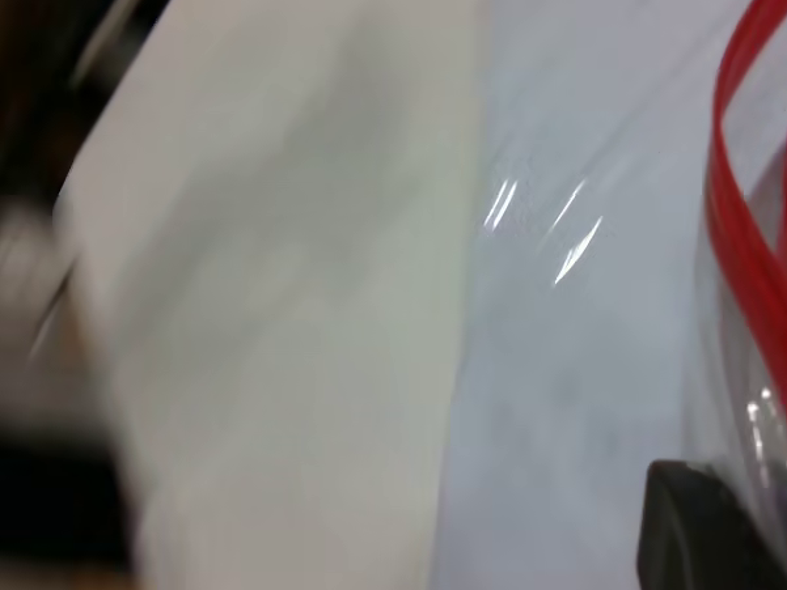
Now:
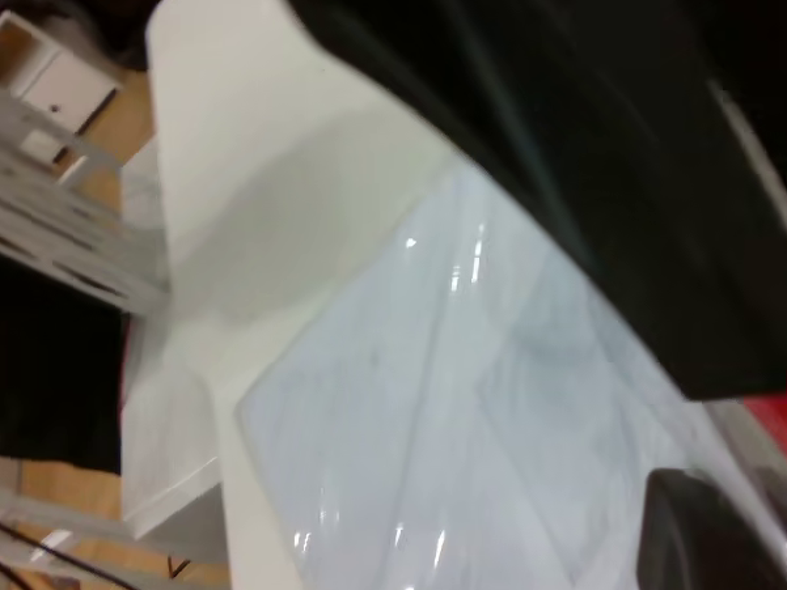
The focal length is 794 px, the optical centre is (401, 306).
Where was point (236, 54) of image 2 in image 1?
[139, 173]
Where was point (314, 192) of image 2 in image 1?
[221, 285]
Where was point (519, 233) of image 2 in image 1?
[395, 277]
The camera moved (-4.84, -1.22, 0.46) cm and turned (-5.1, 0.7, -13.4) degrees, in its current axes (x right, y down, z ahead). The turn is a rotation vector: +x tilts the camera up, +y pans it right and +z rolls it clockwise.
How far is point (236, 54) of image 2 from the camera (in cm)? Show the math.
Same point in image 1: (139, 173)
Lens distortion: small
With the camera's turn undone = (139, 173) rotated by (5.1, -0.7, 13.4) degrees = (170, 39)
Parallax in x = 170 − 236 = -66 px
Pixels from centre = 170 − 401 = -231 px
Depth = (focal length × move right − pixels from centre × move ahead) / parallax = (794 × (-4.84) − (-231) × 0.46) / (-66) = (-3842.96 − (-106.26)) / (-66) = -3736.7 / (-66) = 56.6 cm
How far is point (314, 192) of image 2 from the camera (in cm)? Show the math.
Same point in image 1: (221, 285)
Lens distortion: small
With the camera's turn undone = (221, 285) rotated by (5.1, -0.7, 13.4) degrees = (227, 171)
Parallax in x = 227 − 314 = -87 px
Pixels from centre = 227 − 401 = -174 px
Depth = (focal length × move right − pixels from centre × move ahead) / parallax = (794 × (-4.84) − (-174) × 0.46) / (-87) = (-3842.96 − (-80.04)) / (-87) = -3762.92 / (-87) = 43.3 cm
